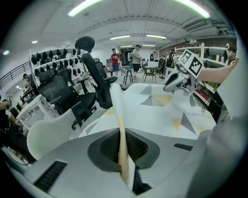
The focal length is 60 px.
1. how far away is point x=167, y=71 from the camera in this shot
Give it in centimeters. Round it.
That's 132 centimeters.
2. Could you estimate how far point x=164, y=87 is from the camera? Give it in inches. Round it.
9 inches.
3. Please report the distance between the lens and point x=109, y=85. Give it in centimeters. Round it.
The camera is 111 centimeters from point x=109, y=85.
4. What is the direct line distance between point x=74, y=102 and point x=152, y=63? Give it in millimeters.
It comes to 2811 millimeters.
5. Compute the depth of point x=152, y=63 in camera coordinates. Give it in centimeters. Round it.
It's 203 centimeters away.
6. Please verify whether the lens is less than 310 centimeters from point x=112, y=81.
yes
